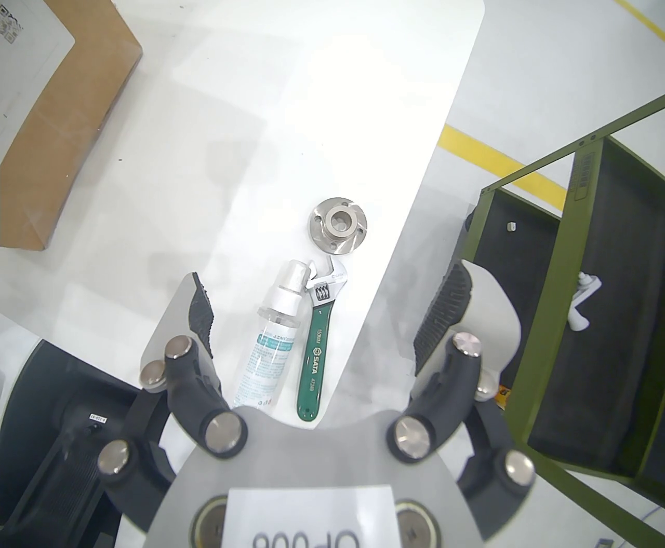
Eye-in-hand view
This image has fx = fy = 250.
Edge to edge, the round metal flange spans 5.7 cm.
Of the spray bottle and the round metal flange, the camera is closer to the spray bottle.
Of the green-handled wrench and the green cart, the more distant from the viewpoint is the green cart.
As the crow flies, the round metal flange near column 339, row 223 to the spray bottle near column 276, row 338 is 12.2 cm.
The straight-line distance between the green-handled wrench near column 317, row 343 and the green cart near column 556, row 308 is 48.5 cm.
